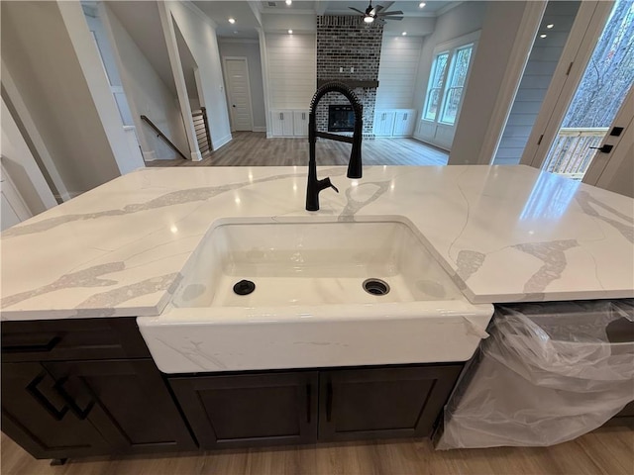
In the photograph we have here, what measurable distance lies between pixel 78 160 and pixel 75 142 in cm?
20

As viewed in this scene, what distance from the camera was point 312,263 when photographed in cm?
105

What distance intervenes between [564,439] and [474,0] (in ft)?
24.4

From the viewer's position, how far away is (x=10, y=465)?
1016mm

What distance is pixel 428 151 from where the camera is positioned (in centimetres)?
630

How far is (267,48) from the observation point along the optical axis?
6.95 metres

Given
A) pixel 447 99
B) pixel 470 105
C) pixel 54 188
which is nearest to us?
pixel 54 188

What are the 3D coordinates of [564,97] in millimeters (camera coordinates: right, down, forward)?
(2195, -1245, 2283)

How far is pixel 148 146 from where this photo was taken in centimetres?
524

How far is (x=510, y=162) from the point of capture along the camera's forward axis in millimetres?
3396

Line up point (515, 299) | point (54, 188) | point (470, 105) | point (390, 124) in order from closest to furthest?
point (515, 299) → point (54, 188) → point (470, 105) → point (390, 124)

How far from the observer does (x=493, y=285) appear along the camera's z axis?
0.61 metres

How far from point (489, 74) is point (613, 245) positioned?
3.28 metres

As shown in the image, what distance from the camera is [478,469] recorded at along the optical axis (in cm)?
102

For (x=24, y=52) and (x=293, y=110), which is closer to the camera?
(x=24, y=52)

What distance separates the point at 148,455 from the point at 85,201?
1069 millimetres

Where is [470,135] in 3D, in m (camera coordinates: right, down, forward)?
(2.09, -1.40, 3.51)

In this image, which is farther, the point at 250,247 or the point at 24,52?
the point at 24,52

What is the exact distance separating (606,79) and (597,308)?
8.31 ft

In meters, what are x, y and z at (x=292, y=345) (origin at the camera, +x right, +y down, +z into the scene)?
(-0.06, 0.26, 0.62)

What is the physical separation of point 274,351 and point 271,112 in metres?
8.00

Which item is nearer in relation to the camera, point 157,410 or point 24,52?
point 157,410

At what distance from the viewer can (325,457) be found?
1.05 m
